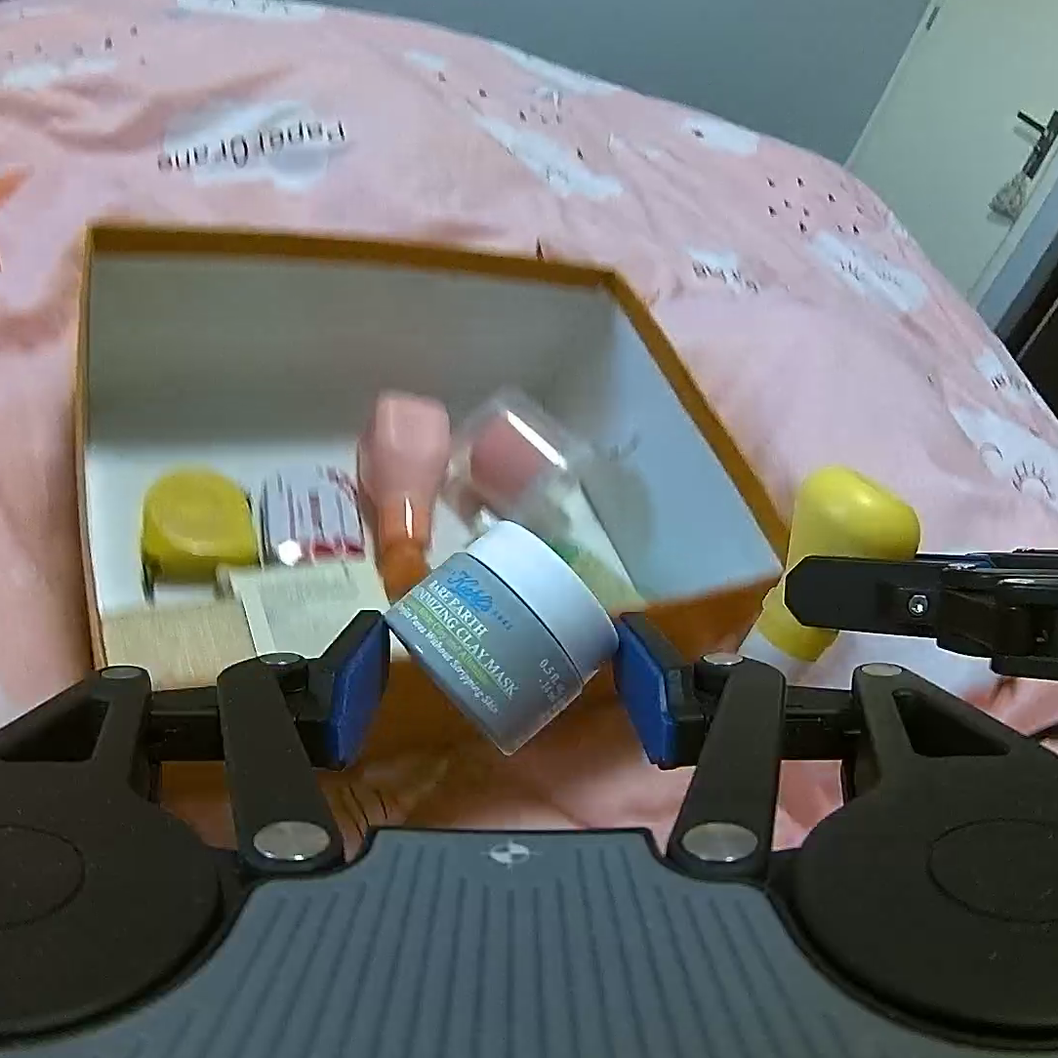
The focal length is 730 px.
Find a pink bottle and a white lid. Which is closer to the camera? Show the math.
Pink bottle: pixel (400, 468), depth ≈ 35.8 cm
White lid: pixel (543, 587), depth ≈ 12.9 cm
Compare the depths: 12.9 < 35.8
Answer: white lid
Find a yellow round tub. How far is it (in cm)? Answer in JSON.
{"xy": [200, 522], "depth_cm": 30.5}
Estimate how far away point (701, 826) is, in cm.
6.4
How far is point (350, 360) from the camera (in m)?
0.395
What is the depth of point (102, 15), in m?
0.738
